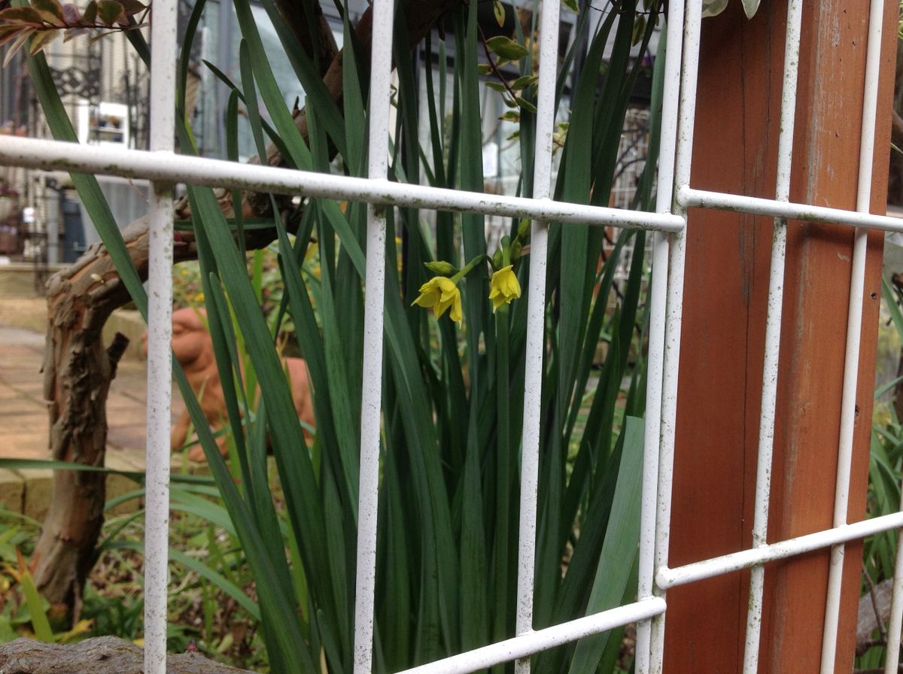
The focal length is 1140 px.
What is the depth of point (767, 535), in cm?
124.7
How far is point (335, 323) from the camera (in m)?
1.176
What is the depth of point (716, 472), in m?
1.253
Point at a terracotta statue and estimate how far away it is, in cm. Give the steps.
Location: (208, 378)
Edges: (144, 338), (311, 425)
Size in pixels = √((311 - 144)² + (425 - 338)²) = 188 px
Real size ≈ 38.0 cm
Distance from the camera = focal length × real size / size in pixels = 1140 × 38.0 / 188 = 230.4 cm
